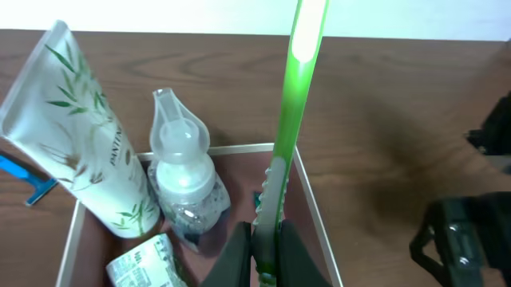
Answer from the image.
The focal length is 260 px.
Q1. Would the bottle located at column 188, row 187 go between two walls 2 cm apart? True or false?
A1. false

